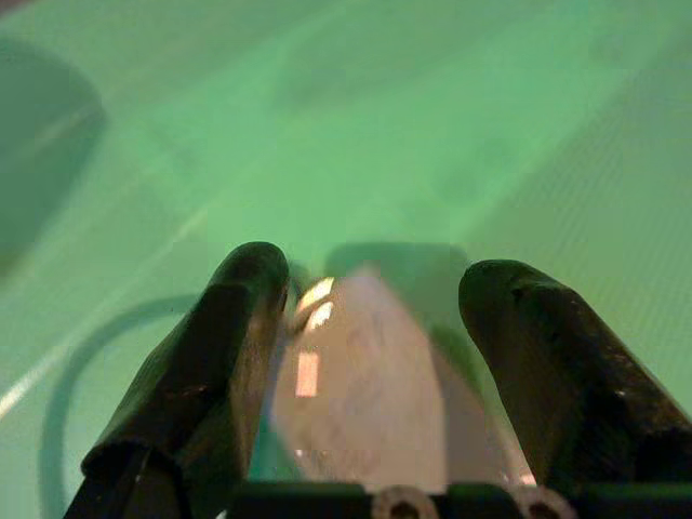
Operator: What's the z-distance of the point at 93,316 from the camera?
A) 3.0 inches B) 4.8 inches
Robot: B) 4.8 inches
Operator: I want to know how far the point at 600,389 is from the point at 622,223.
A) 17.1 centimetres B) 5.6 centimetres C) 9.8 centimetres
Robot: C) 9.8 centimetres
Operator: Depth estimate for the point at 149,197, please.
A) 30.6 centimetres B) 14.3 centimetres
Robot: B) 14.3 centimetres
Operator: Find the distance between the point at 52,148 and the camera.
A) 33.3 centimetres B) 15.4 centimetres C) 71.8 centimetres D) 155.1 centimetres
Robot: B) 15.4 centimetres
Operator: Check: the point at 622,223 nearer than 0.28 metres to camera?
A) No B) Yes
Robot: B) Yes
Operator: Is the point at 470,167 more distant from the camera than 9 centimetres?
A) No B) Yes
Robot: B) Yes
